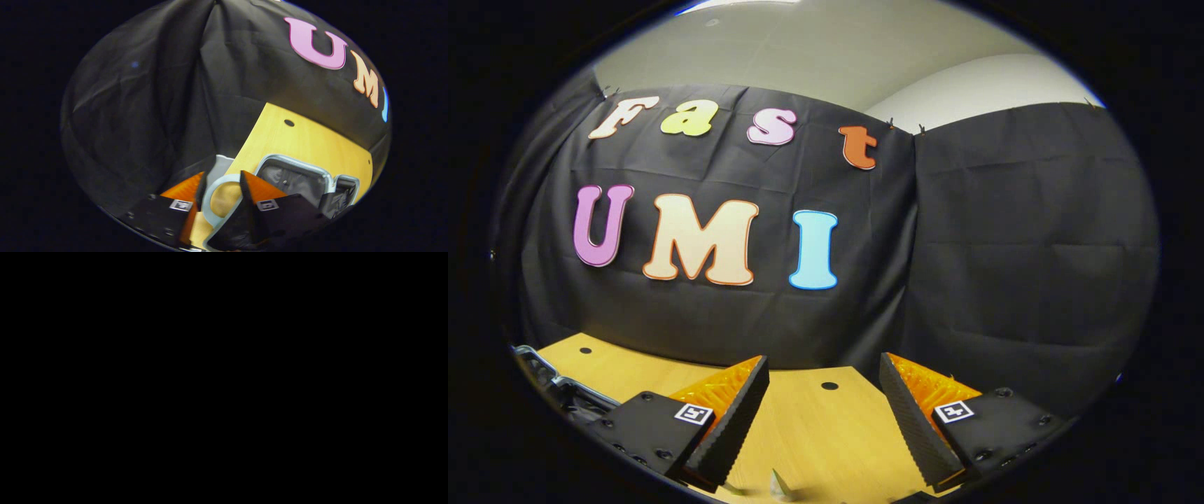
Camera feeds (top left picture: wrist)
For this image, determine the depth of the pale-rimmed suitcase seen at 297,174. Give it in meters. The z-distance from the camera to the pale-rimmed suitcase seen at 297,174 is 0.204 meters.
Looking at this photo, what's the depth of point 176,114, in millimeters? Point 176,114 is at a depth of 510 millimeters.
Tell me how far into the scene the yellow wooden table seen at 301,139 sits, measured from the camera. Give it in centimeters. The yellow wooden table seen at 301,139 is at a depth of 35.3 centimeters.
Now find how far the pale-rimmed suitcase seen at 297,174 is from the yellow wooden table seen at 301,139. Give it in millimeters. The pale-rimmed suitcase seen at 297,174 lies at a distance from the yellow wooden table seen at 301,139 of about 206 millimeters.
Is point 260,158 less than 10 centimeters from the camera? No
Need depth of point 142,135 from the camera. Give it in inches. From the lens, point 142,135 is about 14.1 inches away.
